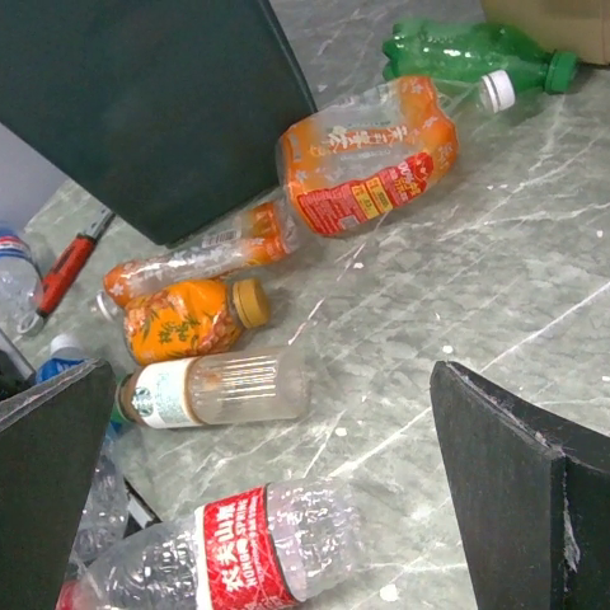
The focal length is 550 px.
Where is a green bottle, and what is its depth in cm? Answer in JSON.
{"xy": [450, 51], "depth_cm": 46.4}
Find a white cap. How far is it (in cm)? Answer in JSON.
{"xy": [498, 92], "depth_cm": 43.0}
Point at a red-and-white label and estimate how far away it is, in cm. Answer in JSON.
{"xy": [240, 575], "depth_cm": 31.6}
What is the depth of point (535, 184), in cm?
42.2
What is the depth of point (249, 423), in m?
0.428
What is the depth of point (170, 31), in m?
0.407
